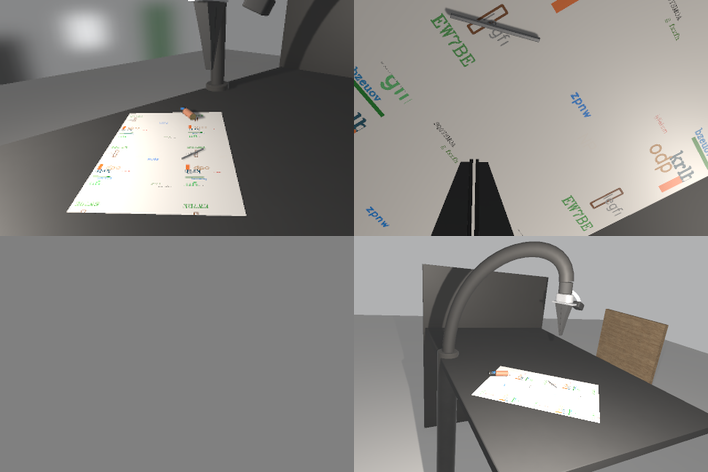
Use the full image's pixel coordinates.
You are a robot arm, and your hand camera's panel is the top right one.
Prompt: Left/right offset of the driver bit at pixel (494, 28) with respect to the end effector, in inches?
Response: 0.4 right

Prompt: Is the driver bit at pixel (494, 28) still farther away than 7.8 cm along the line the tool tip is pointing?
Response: yes

